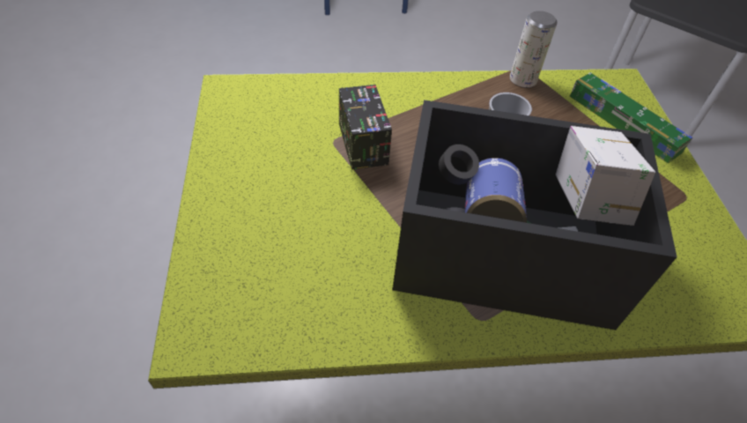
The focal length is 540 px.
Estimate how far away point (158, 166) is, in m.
1.955
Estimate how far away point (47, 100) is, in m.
2.152
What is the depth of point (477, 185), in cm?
68.3
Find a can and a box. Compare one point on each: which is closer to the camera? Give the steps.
Can: at (497, 191), depth ~ 65.1 cm
Box: at (364, 126), depth ~ 83.1 cm
Compare the depths: 65.1 < 83.1
Answer: can
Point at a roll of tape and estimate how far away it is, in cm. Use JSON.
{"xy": [464, 155], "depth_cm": 71.9}
